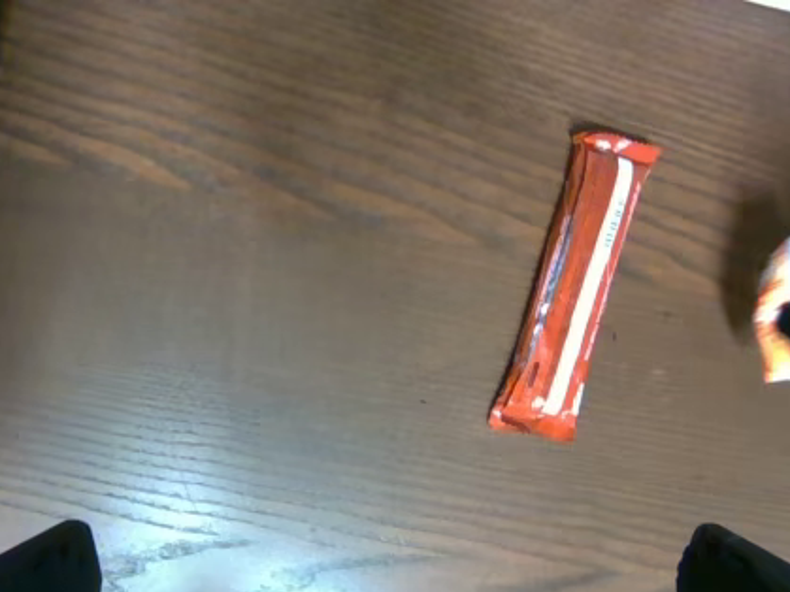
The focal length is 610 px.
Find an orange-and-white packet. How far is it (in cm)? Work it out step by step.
Pixel: (538, 402)
Endpoints: (530, 433), (619, 135)
Size in the image = sqrt((619 - 530)^2 + (433 - 135)^2) = 311 px
True size: about 17.9 cm
Depth = focal length * true size / size in the image = 610 * 17.9 / 311 = 35.1 cm
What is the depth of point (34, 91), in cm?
30.3
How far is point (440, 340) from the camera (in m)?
0.35
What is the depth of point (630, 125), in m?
0.37
